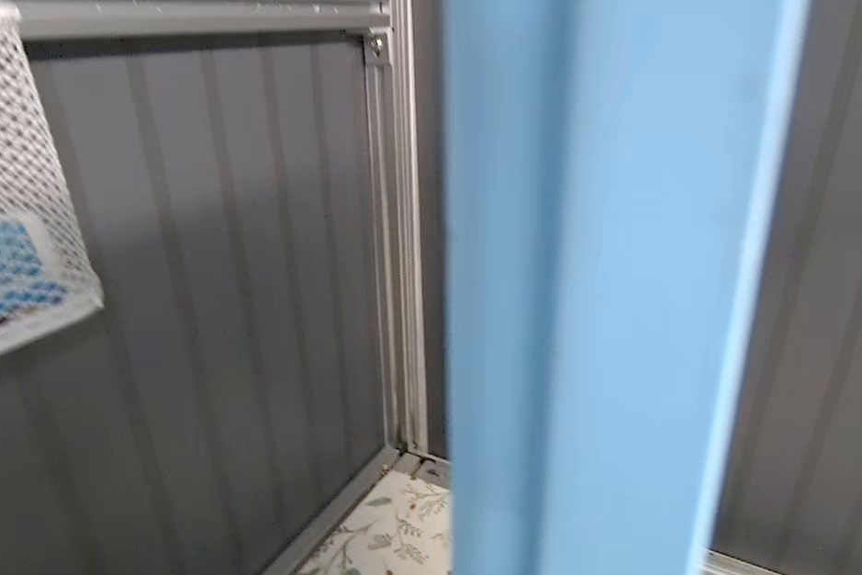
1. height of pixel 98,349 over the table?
258 millimetres
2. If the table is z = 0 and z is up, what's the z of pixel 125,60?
415 millimetres
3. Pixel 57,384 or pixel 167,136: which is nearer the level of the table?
pixel 57,384
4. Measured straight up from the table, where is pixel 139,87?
400 millimetres
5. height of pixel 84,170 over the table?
361 millimetres
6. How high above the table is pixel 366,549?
0 millimetres
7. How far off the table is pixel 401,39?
417 millimetres
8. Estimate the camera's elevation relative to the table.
462 millimetres
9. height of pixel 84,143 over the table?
375 millimetres
